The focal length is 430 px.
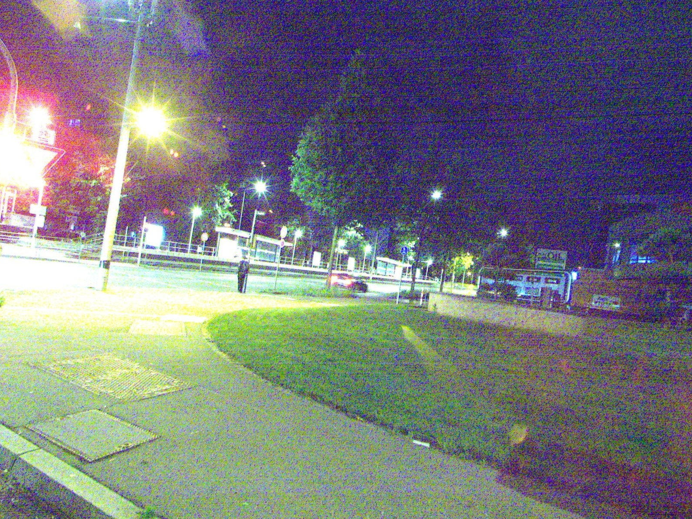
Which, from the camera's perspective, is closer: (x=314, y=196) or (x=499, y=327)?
(x=499, y=327)

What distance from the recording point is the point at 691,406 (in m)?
4.99

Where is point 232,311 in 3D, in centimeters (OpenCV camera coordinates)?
(-312, 135, 1145)

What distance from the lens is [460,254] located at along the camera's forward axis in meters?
46.5

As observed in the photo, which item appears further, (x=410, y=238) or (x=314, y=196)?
(x=410, y=238)

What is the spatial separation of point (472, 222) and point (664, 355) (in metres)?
41.0

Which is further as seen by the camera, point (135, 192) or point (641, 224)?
point (641, 224)

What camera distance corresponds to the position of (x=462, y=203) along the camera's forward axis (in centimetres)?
3780

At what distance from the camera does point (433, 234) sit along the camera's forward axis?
123 ft

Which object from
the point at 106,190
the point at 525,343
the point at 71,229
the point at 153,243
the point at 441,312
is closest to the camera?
the point at 525,343

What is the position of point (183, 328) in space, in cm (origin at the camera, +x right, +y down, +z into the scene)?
(-312, 127, 799)

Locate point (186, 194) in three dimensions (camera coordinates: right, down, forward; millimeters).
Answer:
(-20348, -7993, 53480)

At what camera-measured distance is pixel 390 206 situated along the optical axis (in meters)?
25.5

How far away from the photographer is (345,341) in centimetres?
654

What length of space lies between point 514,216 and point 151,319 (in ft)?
197

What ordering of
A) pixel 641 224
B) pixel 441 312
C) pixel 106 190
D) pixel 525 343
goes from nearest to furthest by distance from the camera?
1. pixel 525 343
2. pixel 441 312
3. pixel 106 190
4. pixel 641 224

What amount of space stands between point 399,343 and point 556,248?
6114 cm

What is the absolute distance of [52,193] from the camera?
4524cm

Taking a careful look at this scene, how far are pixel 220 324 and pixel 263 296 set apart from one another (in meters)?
10.1

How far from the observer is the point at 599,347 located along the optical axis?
668 centimetres

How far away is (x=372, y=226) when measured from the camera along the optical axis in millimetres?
25459

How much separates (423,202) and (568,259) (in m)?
30.5

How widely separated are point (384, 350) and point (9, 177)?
803 cm
